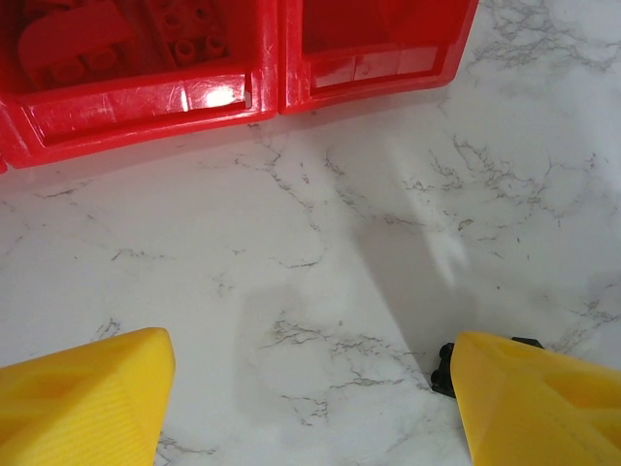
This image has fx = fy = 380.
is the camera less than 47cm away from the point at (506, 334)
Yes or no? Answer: yes
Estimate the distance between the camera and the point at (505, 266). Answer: I'd say 26.7cm.
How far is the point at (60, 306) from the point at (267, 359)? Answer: About 10.3cm, straight-line.
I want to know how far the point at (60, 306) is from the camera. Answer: It's about 17.6cm away.
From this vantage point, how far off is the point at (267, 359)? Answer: 20.3cm from the camera.
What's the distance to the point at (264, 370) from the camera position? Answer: The depth is 20.2cm.
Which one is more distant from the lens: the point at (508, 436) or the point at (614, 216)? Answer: The point at (614, 216).
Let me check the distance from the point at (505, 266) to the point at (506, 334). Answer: Looks like 4.7cm.
